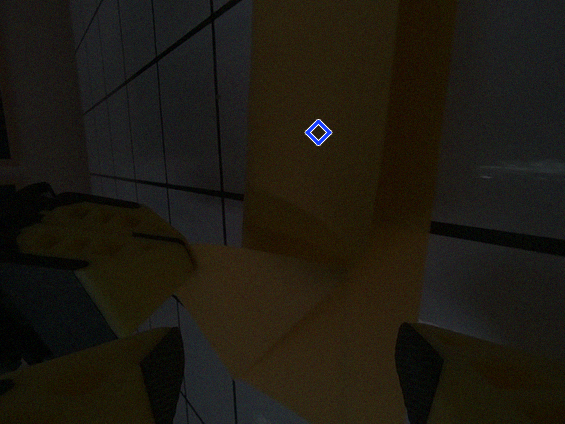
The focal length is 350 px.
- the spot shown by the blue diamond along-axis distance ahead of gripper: 6.8 cm
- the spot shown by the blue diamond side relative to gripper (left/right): right
